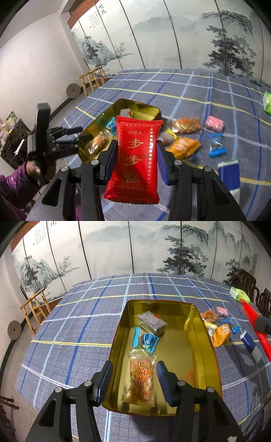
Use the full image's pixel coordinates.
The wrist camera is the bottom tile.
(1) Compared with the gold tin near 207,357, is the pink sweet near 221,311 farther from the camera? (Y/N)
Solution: Y
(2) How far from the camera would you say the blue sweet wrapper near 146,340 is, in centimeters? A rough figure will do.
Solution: The blue sweet wrapper near 146,340 is at a depth of 20 centimeters.
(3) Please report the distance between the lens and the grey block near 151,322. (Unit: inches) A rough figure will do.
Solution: Looking through the camera, the grey block near 151,322 is about 9 inches away.
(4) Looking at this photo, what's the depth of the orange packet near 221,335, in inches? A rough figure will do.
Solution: The orange packet near 221,335 has a depth from the camera of 8 inches.
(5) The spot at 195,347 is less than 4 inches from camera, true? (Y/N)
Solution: N
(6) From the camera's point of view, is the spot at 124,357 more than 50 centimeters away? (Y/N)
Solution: N
